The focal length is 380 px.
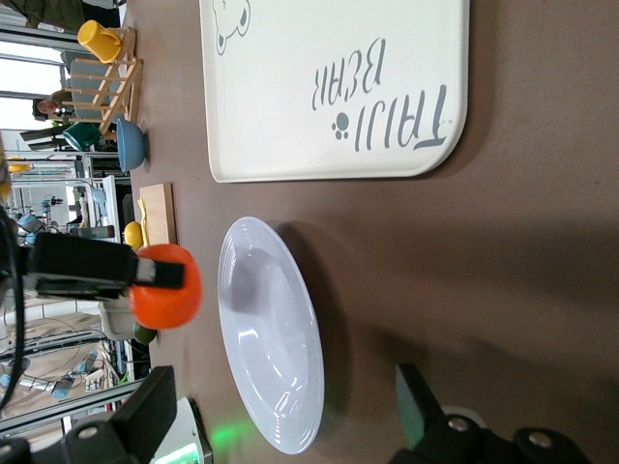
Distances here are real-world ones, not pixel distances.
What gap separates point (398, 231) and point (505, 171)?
0.252 feet

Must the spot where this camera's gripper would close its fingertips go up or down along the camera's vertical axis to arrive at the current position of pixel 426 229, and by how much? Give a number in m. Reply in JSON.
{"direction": "up", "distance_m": 0.062}

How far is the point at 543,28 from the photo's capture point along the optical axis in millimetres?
156

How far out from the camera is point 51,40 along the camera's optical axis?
3.614 feet

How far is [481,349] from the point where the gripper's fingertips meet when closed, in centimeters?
10.5

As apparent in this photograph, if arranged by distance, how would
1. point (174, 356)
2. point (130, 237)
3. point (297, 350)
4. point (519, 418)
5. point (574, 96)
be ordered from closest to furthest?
point (574, 96)
point (519, 418)
point (297, 350)
point (174, 356)
point (130, 237)

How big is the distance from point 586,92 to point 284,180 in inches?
9.76

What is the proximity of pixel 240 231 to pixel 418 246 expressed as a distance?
20.0cm

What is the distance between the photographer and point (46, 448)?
10.6 cm

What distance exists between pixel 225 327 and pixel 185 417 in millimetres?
428

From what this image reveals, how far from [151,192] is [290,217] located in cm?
63.2

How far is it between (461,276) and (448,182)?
0.052 m

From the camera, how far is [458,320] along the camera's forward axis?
20.5 cm

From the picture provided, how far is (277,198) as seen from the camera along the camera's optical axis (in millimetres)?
372

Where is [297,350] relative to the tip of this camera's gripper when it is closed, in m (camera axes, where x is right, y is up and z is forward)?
(-0.003, -0.051, 0.191)

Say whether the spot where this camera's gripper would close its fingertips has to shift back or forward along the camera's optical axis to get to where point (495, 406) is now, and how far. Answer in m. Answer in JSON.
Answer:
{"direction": "forward", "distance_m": 0.027}

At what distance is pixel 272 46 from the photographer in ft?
1.128

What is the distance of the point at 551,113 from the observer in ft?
0.512

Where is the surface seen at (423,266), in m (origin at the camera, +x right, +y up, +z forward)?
(0.066, -0.020, 0.223)

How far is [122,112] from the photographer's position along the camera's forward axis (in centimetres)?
104.0

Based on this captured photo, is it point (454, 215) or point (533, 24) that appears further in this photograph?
point (454, 215)

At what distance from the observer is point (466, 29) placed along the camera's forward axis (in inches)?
7.12

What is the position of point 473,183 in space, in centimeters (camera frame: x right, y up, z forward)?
(8.2, 2.6, 19.0)

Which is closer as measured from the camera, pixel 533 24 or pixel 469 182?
pixel 533 24

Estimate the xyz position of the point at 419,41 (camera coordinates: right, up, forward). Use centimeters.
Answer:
(5.9, 10.6, 20.5)

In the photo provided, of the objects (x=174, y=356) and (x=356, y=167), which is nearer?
(x=356, y=167)

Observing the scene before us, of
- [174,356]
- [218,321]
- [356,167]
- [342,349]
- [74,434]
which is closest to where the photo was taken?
[74,434]
